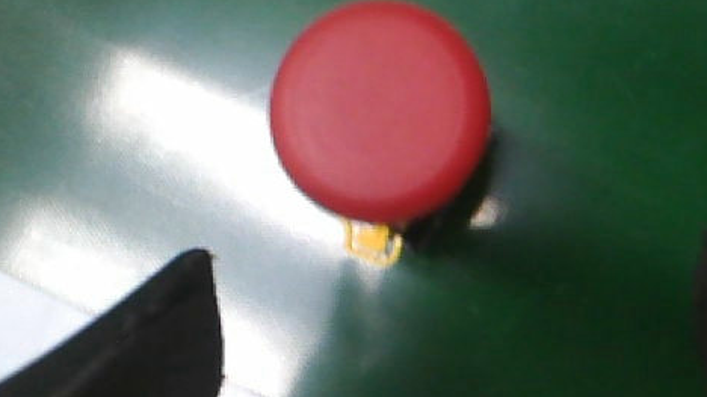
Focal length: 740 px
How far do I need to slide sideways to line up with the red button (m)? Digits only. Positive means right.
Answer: -0.014
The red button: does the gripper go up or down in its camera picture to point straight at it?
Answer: up
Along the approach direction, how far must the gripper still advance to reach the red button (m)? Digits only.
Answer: 0.012
